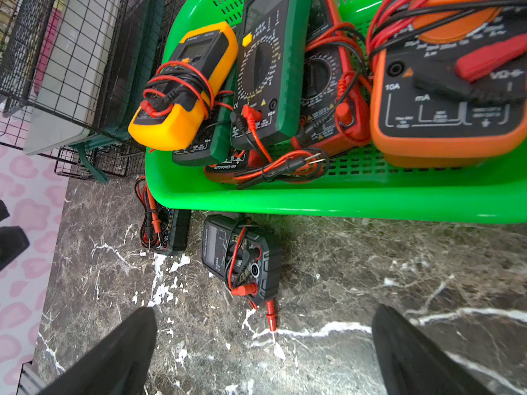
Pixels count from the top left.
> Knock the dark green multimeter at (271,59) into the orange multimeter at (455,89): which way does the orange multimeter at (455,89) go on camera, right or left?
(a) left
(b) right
b
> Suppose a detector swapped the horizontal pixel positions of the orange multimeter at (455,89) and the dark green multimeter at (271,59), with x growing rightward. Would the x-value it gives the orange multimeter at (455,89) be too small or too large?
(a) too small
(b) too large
a
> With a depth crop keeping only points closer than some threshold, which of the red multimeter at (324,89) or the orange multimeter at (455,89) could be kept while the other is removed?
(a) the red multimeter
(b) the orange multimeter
b
